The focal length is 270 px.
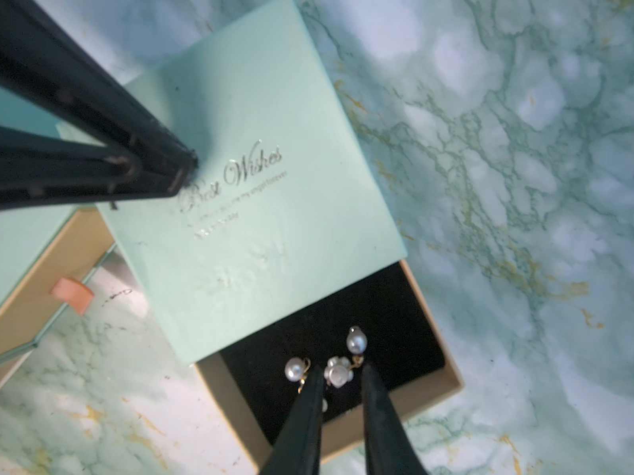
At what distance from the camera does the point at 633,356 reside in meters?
0.12

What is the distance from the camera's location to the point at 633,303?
0.394ft

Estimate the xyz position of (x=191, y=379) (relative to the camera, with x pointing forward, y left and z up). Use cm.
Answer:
(14.1, 6.3, -6.7)

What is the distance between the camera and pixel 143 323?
0.14 meters

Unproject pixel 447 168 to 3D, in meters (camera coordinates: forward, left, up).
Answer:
(0.120, -0.062, 0.030)

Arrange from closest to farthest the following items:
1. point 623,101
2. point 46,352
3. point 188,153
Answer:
point 188,153 < point 623,101 < point 46,352

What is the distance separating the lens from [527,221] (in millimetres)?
120

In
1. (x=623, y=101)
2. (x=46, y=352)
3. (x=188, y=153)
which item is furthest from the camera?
(x=46, y=352)

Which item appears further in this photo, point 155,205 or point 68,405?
point 68,405

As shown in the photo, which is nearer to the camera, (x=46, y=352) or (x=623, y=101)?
(x=623, y=101)

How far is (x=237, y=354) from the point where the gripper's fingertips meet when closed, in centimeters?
4.5

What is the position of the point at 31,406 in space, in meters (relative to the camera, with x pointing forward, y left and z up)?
(0.149, 0.146, -0.081)

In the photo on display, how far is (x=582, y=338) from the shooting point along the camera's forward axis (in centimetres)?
12.4

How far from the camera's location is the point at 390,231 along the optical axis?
0.299 feet

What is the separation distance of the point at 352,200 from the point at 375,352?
0.06 meters

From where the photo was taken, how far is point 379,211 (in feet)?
0.30

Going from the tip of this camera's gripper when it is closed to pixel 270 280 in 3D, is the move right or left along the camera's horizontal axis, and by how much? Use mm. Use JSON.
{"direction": "left", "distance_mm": 23}

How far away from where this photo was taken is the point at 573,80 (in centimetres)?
11.2

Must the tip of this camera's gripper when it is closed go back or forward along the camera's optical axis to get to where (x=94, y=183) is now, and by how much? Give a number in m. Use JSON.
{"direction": "back", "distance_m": 0.020}

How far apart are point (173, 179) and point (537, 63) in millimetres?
158

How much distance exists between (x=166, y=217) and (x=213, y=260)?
0.071 feet

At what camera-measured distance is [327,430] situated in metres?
0.11

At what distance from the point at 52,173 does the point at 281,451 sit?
8.3cm

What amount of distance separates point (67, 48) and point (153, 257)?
5.9cm

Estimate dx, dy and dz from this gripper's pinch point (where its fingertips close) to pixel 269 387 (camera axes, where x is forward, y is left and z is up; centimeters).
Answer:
(2.0, 2.7, -1.0)

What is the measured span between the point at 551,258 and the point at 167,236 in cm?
16.8

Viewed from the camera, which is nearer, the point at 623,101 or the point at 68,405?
the point at 623,101
